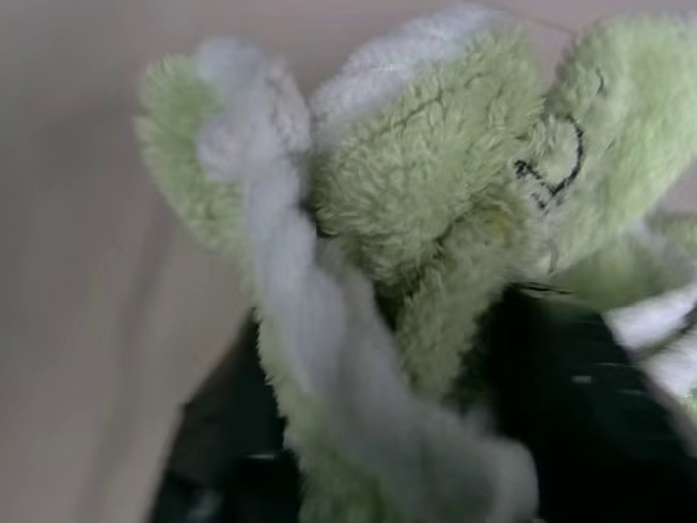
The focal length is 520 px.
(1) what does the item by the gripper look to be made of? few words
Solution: Soft, fluffy plush fabric
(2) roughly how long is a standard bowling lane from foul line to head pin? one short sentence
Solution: It's 60 feet, or about 18.3 metres.
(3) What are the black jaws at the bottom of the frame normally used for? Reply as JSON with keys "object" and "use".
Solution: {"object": "gripper jaws", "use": "grasping and holding objects"}
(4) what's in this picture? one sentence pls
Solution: A blurry close-up of a fluffy pale green and white plush item with dark stitched details, with black gripper parts at the bottom and a plain beige-grey surface behind.
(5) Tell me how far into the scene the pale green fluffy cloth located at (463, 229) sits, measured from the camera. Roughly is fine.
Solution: Roughly 3in from the viewpoint.
